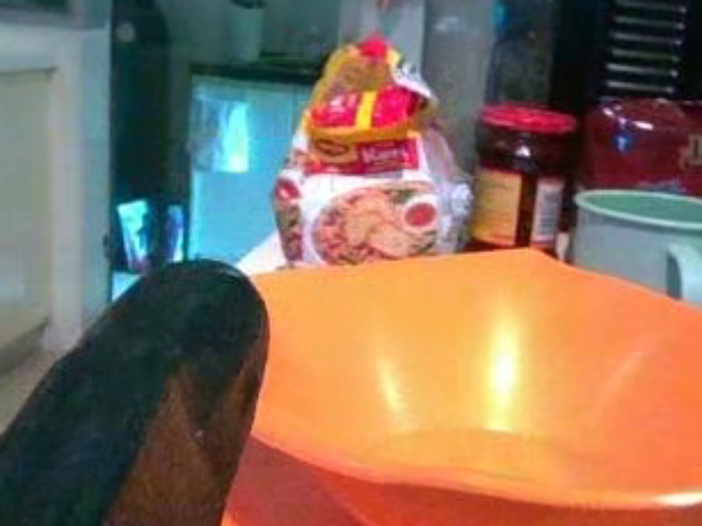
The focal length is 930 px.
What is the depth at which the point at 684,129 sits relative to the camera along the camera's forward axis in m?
0.474

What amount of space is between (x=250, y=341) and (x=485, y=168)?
0.471m

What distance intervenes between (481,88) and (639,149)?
0.454 feet

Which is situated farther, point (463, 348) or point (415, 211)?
point (415, 211)

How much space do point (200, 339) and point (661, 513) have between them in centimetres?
13.5

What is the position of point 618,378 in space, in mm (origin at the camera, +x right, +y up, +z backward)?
(92, -40, -313)

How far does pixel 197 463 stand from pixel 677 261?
324 millimetres

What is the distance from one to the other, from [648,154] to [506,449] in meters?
0.235

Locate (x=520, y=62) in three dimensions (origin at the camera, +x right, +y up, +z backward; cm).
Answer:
(10.9, 13.0, -58.9)

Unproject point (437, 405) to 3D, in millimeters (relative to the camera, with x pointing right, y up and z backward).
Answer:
(30, -49, -319)

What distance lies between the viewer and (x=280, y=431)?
20.9 cm

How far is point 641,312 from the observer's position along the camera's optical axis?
32.4 cm

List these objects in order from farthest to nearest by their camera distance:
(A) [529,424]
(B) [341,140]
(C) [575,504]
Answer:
(B) [341,140] > (A) [529,424] > (C) [575,504]

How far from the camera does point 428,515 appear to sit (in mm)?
203

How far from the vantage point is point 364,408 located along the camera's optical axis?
307 mm

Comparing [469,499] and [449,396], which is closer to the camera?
[469,499]

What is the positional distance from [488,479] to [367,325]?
0.154m

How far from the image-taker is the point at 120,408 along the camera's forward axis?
0.071 meters

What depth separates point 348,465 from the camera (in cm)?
19.2

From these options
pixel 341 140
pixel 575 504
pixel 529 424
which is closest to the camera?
pixel 575 504

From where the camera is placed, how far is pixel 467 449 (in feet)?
0.994

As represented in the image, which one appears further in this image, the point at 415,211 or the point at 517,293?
the point at 415,211

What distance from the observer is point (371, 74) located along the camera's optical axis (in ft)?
1.629
